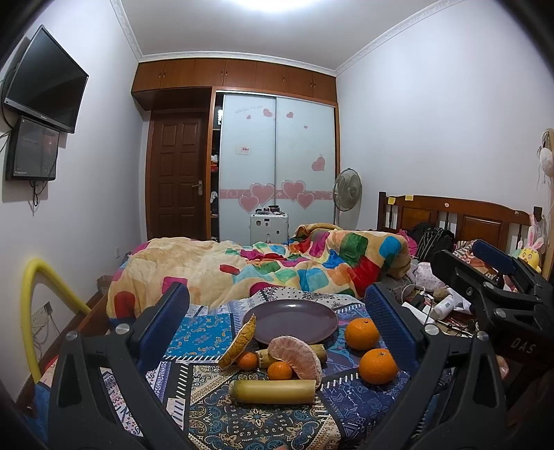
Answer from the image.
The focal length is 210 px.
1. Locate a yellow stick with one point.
column 274, row 391
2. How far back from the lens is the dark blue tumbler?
I can't tell, because I don't see any dark blue tumbler.
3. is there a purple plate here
Yes
